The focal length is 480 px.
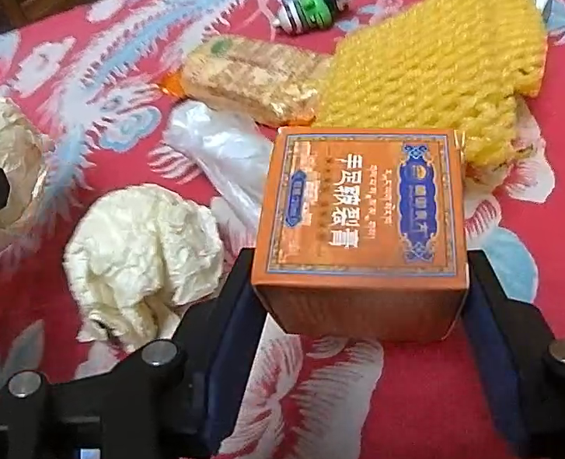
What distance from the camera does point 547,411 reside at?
0.07m

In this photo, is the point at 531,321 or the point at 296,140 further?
the point at 296,140

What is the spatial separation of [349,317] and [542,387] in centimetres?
5.4

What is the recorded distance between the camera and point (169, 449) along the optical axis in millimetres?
73

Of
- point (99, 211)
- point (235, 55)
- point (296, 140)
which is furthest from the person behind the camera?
point (235, 55)

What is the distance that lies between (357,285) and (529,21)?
0.16 m

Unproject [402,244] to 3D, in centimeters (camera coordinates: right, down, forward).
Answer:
(2.6, 0.4, 10.1)

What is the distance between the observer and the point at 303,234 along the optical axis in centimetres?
10.8

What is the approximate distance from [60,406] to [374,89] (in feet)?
0.50

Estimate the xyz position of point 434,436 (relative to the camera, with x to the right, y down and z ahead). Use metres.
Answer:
(0.044, 0.067, 0.135)

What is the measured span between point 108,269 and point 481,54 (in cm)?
15.0

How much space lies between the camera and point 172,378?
8.1cm

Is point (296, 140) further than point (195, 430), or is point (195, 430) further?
point (296, 140)

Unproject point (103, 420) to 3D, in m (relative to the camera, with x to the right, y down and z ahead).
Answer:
(-0.030, 0.032, 0.070)

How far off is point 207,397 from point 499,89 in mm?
128

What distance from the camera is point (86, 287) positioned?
0.519 ft

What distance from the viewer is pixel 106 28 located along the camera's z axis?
0.35m

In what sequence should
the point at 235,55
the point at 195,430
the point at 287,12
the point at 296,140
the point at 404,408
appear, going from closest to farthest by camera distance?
the point at 195,430, the point at 296,140, the point at 404,408, the point at 235,55, the point at 287,12

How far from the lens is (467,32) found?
0.500 feet

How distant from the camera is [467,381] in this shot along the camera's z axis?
0.14 metres

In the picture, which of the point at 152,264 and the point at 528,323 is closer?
the point at 528,323

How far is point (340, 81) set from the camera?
19.0 centimetres

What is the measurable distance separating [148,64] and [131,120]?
5.3 cm
